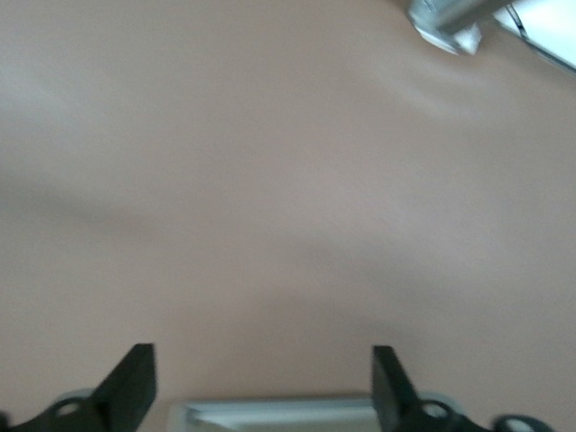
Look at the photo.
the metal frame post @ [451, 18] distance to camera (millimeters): 404
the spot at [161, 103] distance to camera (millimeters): 402
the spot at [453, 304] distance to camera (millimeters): 483
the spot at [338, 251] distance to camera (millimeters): 451
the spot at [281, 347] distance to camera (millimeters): 449
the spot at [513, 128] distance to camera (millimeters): 476
